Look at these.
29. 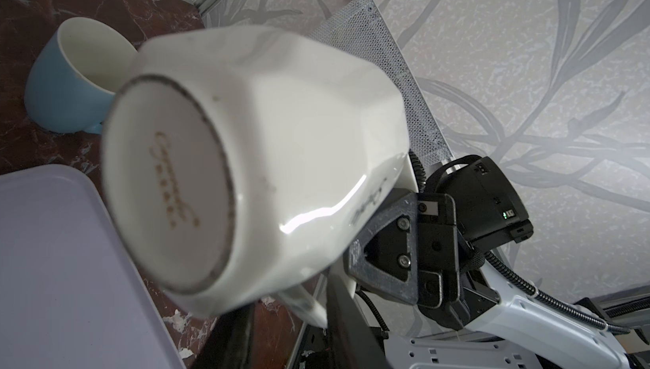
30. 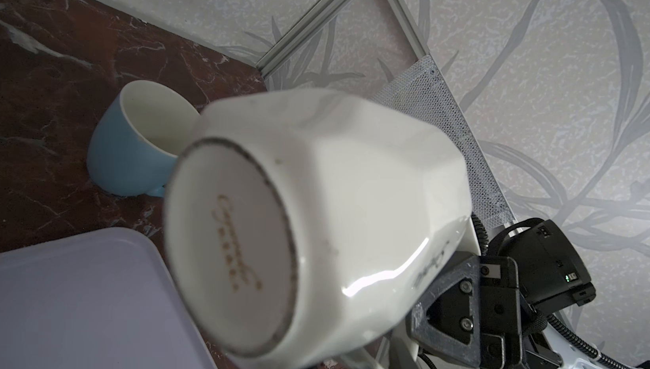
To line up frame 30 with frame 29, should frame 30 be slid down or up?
Up

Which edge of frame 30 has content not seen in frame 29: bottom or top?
Top

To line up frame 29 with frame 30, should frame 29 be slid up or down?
Down

